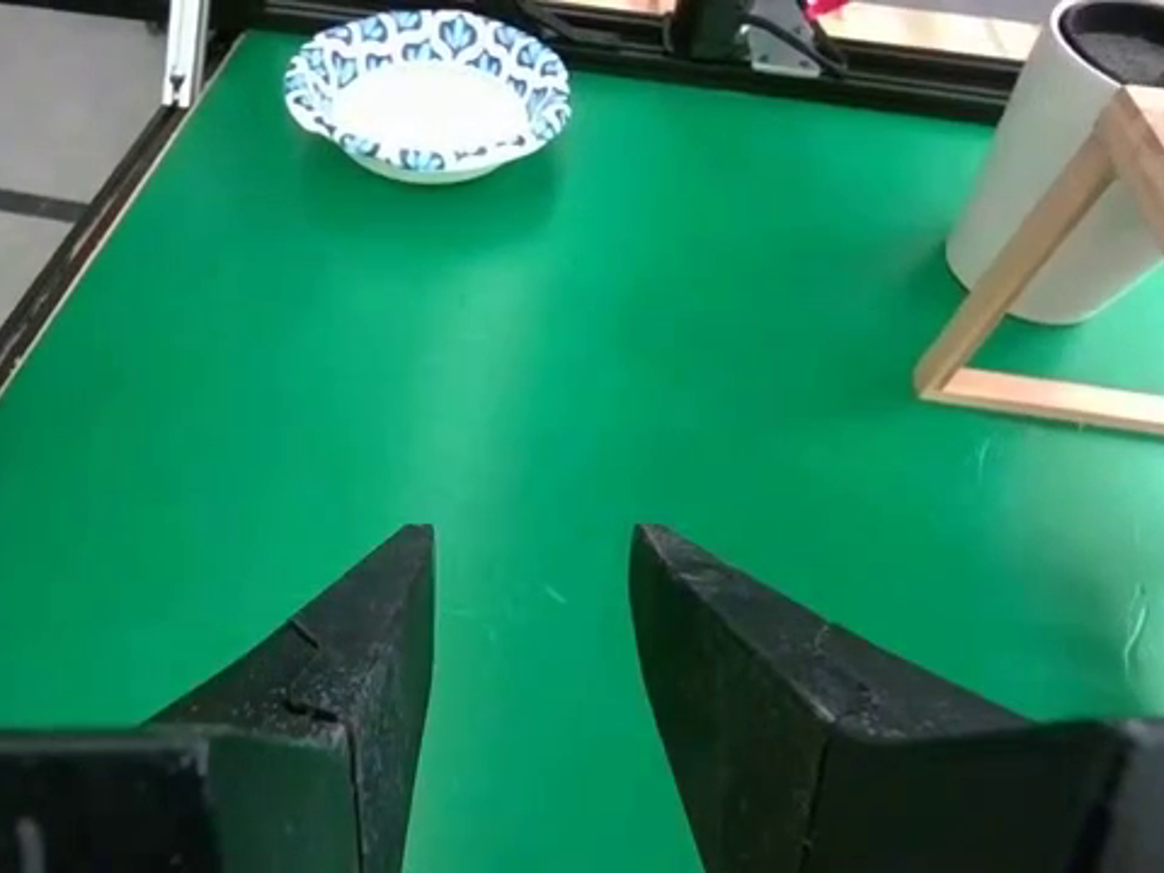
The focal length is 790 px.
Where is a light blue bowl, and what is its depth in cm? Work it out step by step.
Position in the image: (428, 88)
Edge pixels: (287, 97), (568, 97)
Size in pixels = 568 - 287 = 281 px
Actual size ≈ 18.2 cm
Depth = focal length · actual size / size in pixels = 790 · 18.2 / 281 = 51.2 cm
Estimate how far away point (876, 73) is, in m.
0.626
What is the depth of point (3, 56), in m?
2.198
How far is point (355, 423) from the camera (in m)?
0.386
